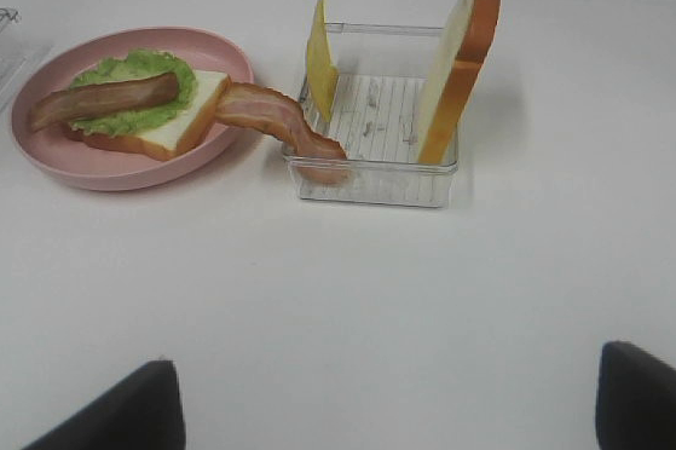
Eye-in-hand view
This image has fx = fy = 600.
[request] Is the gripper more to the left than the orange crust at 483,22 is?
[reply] Yes
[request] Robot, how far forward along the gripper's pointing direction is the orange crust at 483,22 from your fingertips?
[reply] 12.8 inches ahead.
